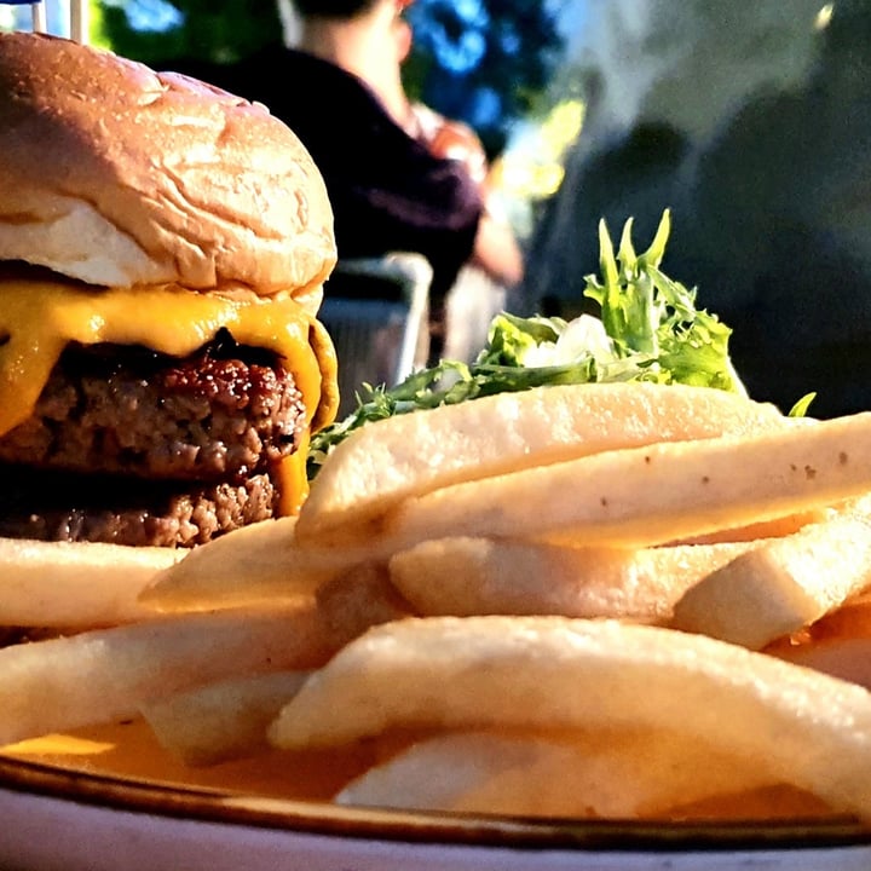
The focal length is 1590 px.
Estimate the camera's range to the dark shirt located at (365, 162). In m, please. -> Roughly 2.87 meters from the viewpoint.
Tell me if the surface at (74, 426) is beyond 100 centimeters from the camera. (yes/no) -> Yes.
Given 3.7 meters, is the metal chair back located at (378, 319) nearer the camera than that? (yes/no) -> Yes.
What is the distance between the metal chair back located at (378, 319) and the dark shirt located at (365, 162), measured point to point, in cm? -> approx 53 centimeters
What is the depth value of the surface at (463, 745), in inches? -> 44 inches, roughly.
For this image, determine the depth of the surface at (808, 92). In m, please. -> 2.86 meters, roughly.
